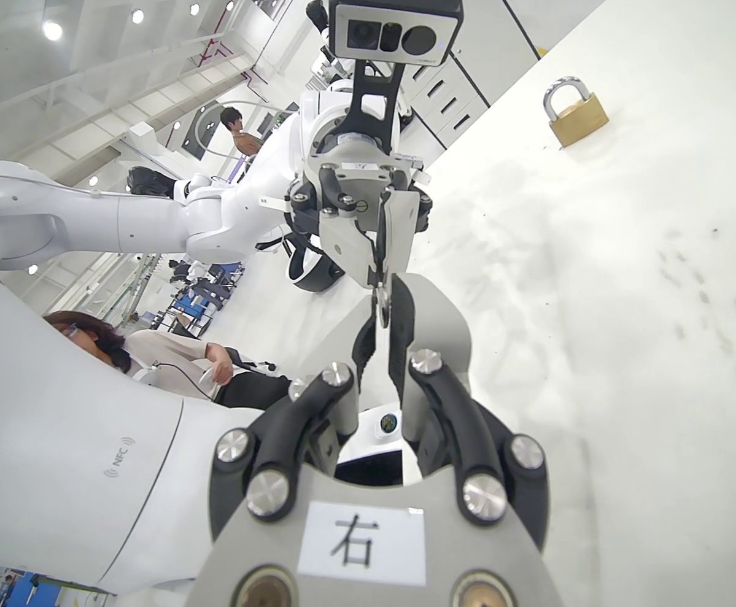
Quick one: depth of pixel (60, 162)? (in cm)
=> Approx. 318.3 centimetres
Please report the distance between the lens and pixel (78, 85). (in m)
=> Approx. 3.117 metres
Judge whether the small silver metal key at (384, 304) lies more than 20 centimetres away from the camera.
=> No
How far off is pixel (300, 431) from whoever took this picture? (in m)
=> Approx. 0.072 metres
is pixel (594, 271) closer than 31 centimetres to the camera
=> Yes
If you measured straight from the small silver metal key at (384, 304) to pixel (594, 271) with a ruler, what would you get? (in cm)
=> Approx. 17.8 centimetres
